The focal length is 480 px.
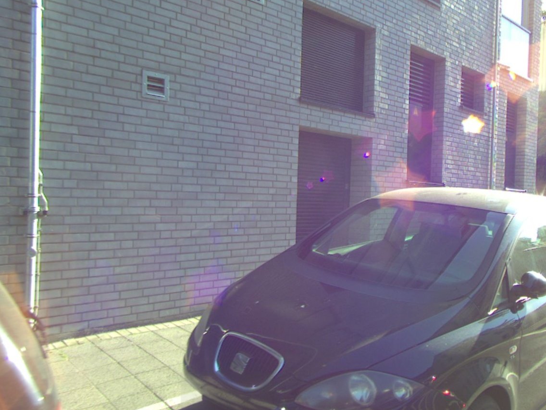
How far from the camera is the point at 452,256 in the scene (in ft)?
12.9

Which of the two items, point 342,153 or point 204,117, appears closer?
point 204,117

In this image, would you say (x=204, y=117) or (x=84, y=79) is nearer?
(x=84, y=79)

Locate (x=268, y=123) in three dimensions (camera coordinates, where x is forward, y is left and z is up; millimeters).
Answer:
(5931, 59, 977)

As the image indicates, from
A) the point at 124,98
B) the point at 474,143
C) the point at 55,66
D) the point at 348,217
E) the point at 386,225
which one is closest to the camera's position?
the point at 386,225

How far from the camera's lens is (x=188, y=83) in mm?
5185

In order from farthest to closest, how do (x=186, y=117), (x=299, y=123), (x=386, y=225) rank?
(x=299, y=123) → (x=186, y=117) → (x=386, y=225)

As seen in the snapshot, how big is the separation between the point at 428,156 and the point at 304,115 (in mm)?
3524

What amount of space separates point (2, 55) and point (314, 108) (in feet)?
12.3

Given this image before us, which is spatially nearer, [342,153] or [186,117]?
[186,117]

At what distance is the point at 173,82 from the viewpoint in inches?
199

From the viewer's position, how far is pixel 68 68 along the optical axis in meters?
4.36

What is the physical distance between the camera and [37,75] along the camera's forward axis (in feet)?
13.4

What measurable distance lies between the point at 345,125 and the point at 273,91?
1379 millimetres

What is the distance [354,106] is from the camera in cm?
736

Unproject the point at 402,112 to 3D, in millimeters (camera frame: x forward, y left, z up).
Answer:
(7818, -2119, 1454)

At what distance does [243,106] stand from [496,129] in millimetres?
6593

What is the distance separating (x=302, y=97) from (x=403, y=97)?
2.31 m

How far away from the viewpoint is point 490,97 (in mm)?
9837

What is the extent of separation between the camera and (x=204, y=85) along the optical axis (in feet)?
17.4

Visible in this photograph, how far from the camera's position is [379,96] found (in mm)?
7417

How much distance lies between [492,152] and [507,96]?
6.14 feet

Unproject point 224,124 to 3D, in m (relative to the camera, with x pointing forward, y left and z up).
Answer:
(5.50, 0.57, 0.89)
